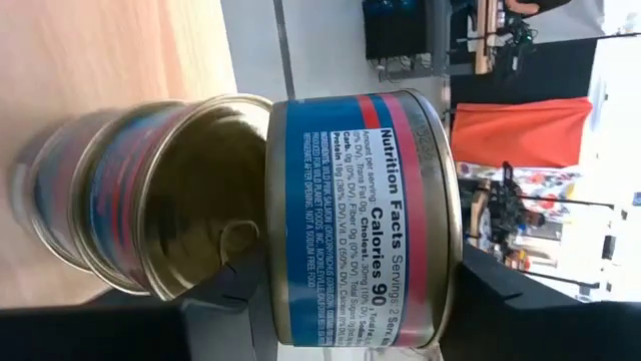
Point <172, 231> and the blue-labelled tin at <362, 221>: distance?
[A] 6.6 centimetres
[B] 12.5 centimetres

[A]

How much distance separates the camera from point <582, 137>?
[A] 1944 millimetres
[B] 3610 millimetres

[B]

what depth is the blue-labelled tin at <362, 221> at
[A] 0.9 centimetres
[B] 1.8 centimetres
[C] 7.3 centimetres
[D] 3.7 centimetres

[C]

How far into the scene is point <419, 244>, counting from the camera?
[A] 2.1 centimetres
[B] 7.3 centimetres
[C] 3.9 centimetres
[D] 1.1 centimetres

[B]

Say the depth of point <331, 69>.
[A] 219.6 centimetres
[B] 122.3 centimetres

[A]

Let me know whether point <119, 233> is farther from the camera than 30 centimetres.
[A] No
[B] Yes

[A]

